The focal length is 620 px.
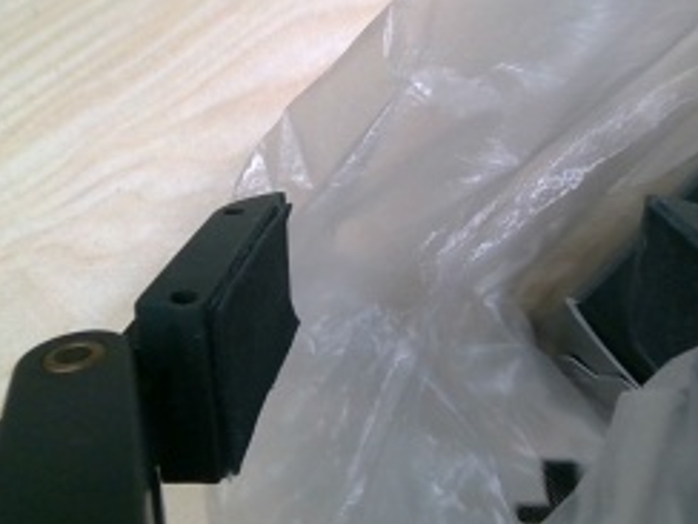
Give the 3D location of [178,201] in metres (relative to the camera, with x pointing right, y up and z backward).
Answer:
(-0.047, 0.017, -0.178)

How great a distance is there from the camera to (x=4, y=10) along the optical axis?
194 millimetres

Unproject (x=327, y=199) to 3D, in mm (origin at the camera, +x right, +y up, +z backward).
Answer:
(-5, 18, -174)

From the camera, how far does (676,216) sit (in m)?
0.093

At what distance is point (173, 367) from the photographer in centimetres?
7.7

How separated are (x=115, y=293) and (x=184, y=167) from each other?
0.039 metres

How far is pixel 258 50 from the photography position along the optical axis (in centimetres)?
18.3

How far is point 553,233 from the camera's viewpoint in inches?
6.65

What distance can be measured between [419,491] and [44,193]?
13.2 centimetres

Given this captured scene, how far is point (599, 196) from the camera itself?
0.168 metres

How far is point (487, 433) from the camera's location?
163 mm

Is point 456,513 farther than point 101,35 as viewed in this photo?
No

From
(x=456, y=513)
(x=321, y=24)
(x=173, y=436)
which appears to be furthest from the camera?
(x=321, y=24)

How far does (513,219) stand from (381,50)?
6.2 centimetres

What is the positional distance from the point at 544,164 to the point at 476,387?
0.213 ft

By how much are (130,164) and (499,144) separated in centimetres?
10.5

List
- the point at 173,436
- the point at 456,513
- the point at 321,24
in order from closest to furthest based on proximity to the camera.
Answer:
the point at 173,436 < the point at 456,513 < the point at 321,24

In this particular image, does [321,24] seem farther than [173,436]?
Yes

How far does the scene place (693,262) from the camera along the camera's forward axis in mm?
86

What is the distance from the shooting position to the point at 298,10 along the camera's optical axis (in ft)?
0.605

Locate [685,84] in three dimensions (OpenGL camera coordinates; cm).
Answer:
(9.6, 5.1, -16.6)

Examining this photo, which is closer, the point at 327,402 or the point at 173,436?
the point at 173,436
